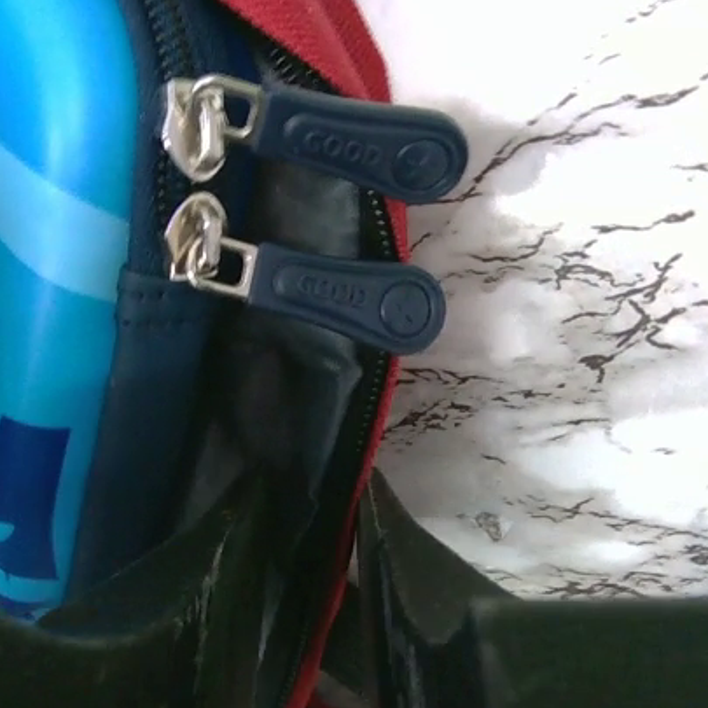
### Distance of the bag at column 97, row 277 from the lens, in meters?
around 0.097 meters

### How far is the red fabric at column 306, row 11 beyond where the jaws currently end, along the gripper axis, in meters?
around 0.029 meters

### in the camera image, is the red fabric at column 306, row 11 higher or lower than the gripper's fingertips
higher

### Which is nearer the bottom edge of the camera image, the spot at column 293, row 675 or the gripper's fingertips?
the spot at column 293, row 675

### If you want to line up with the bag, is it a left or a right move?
left

